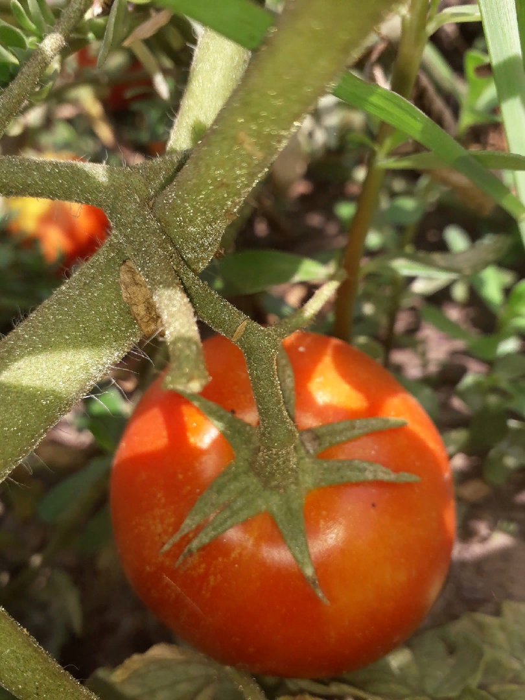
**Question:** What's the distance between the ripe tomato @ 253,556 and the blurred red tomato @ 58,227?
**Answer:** around 15.3 cm

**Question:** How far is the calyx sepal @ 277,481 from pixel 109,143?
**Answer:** around 20.2 cm

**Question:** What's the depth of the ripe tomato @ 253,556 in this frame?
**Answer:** around 19.0 cm

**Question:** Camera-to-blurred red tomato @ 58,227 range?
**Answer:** around 31.0 cm

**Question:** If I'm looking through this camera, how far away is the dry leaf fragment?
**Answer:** around 16.7 cm

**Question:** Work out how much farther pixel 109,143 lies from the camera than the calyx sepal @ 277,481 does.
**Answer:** around 17.0 cm

